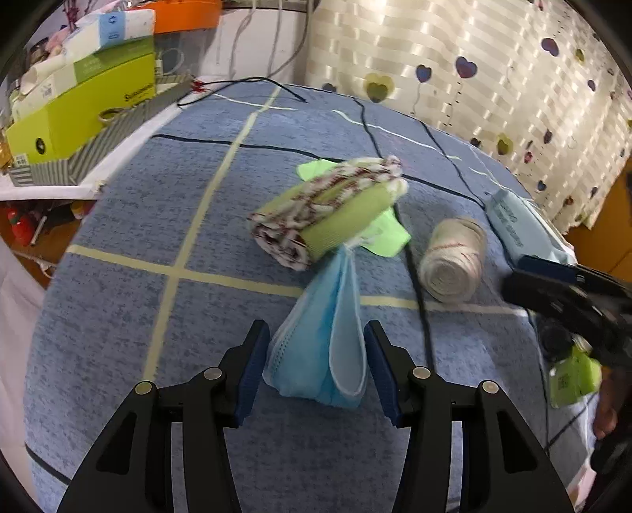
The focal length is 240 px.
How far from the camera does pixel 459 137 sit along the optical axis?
54.0 cm

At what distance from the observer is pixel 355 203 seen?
140 mm

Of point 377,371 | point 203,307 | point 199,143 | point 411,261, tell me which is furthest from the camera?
point 199,143

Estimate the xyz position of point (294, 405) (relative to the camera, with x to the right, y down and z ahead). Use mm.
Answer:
(-10, 70, 106)

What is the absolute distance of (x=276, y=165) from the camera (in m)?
0.21

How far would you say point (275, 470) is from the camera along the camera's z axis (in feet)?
0.28

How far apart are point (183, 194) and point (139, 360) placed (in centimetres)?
12.9

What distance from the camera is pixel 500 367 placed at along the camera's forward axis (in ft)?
0.46

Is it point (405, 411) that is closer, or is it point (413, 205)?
point (405, 411)

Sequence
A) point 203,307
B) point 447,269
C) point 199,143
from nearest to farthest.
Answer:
1. point 203,307
2. point 447,269
3. point 199,143

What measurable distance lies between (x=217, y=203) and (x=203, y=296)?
3.07 inches

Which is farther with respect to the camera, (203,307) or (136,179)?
(136,179)

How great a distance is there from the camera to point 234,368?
7.9 cm

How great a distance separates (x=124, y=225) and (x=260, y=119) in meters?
0.21

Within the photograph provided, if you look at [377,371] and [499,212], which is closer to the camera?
[377,371]

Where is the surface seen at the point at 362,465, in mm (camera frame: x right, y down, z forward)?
(25, 105, 92)

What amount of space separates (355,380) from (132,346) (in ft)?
0.38

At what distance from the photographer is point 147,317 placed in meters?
0.11

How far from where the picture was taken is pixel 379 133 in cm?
32.6

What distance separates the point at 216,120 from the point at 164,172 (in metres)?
0.12

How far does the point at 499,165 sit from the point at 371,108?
0.41 m

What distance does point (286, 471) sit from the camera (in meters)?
0.09

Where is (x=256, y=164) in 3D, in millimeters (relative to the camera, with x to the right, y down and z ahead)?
(-53, -92, 206)
